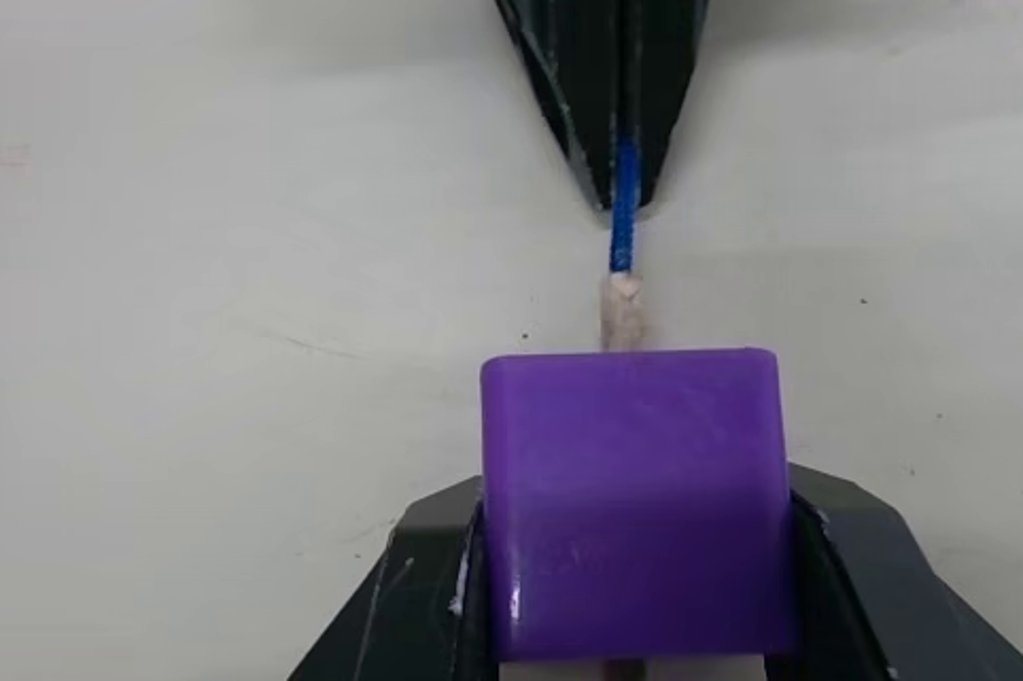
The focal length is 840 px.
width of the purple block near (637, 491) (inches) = 1
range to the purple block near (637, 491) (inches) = 3
